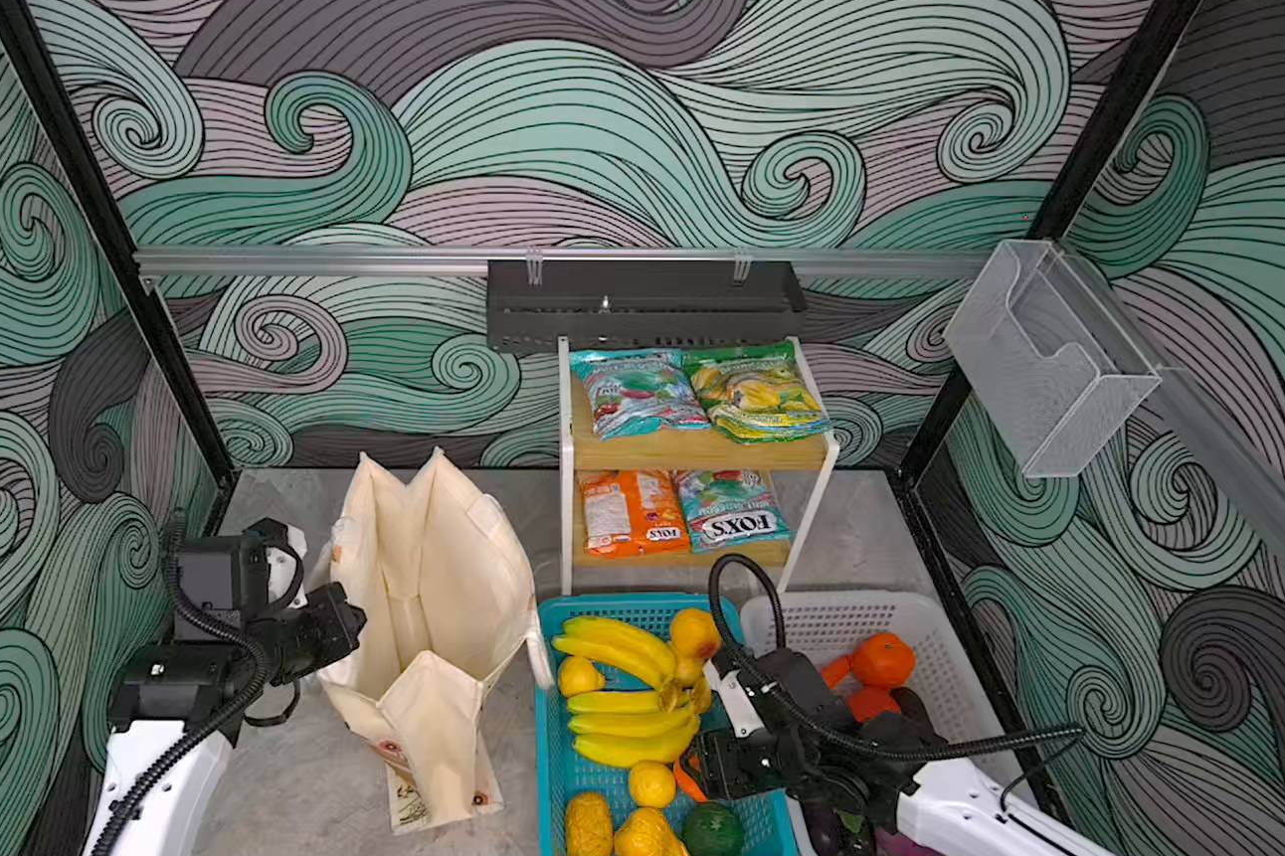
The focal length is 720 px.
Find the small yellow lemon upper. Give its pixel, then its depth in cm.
(577, 676), 93.9 cm
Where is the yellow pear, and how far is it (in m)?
(646, 842), 0.786 m
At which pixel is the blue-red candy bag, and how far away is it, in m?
(627, 393), 0.793 m
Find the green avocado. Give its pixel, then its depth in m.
(712, 834), 0.800 m
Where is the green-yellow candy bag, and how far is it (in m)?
(753, 396), 0.792 m
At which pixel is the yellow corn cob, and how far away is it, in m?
(590, 828), 0.808 m
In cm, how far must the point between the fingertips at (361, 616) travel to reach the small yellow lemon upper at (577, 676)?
31.6
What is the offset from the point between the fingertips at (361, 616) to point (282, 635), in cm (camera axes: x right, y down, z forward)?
-3.1, -0.2, -14.6
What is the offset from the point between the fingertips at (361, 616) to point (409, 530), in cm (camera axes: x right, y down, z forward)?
2.9, -9.0, 12.1
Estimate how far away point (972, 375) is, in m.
0.955
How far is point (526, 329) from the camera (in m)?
0.898
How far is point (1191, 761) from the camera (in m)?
0.754
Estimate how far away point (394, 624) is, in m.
0.984
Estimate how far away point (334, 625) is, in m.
0.645
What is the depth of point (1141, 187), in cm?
80.7
